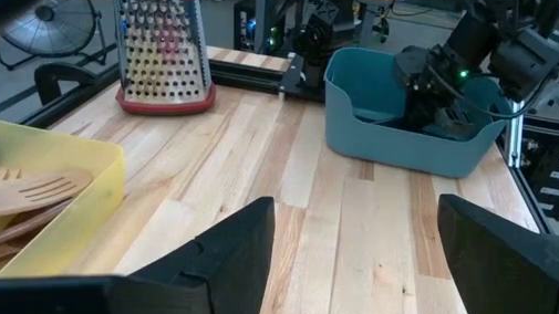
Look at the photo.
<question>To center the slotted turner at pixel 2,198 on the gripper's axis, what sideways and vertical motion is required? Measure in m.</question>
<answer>left: 0.347 meters, down: 0.116 meters</answer>
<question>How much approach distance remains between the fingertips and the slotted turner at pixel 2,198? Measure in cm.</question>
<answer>22.9 centimeters</answer>
